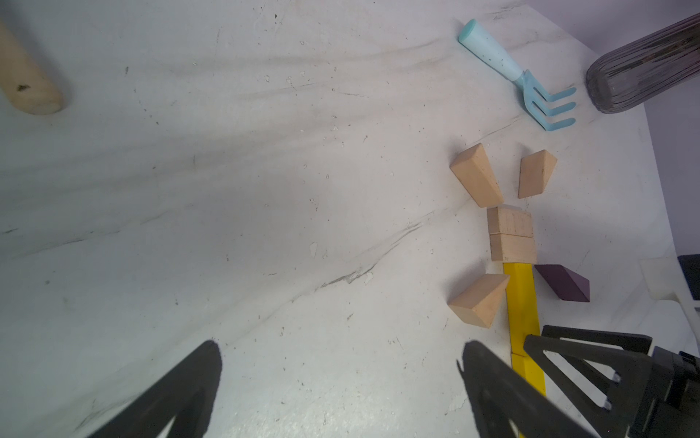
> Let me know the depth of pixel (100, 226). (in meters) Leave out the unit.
0.154
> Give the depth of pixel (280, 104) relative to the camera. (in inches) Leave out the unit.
8.4
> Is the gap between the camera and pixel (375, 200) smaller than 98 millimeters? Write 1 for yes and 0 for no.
0
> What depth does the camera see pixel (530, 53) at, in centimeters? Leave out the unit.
39.6
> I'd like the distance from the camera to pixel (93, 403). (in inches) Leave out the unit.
5.5
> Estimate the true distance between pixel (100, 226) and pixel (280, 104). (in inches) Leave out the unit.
5.9
